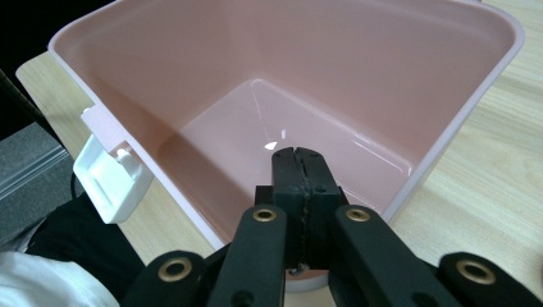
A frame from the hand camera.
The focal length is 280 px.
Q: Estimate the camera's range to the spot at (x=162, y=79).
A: The spot at (x=162, y=79) sits about 242 mm away.
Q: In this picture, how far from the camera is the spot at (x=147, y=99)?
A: Roughly 242 mm from the viewpoint.
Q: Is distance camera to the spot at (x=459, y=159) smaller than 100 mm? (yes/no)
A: No
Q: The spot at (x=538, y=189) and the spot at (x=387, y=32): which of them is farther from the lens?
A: The spot at (x=538, y=189).
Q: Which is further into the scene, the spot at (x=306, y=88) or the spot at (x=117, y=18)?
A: The farther one is the spot at (x=306, y=88).
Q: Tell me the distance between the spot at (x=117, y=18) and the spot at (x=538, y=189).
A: Around 328 mm.
